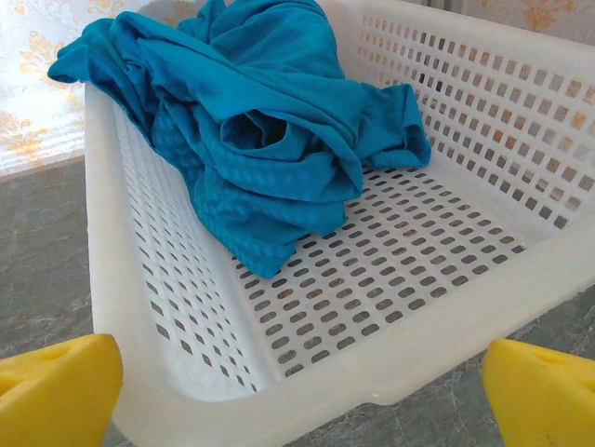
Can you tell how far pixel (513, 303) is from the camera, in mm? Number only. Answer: 100
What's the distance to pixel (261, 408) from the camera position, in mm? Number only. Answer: 86
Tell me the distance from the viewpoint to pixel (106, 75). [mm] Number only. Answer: 254
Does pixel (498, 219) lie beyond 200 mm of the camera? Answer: Yes.
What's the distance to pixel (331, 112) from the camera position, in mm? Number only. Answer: 239
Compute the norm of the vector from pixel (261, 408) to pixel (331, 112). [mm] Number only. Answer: 194
